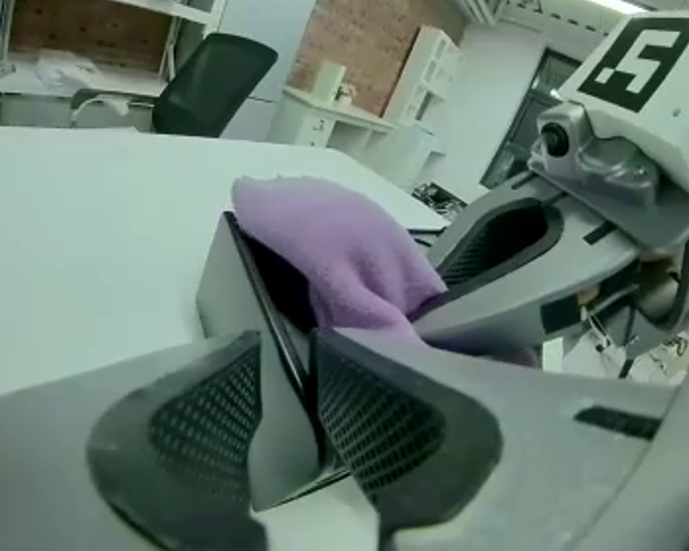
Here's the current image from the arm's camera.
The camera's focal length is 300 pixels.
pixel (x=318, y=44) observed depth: 2.03 metres
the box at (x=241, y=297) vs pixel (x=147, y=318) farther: Pixel (x=147, y=318)
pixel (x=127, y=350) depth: 0.17 metres
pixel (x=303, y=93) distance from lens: 1.99 metres
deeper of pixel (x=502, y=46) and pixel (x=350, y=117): Pixel (x=502, y=46)
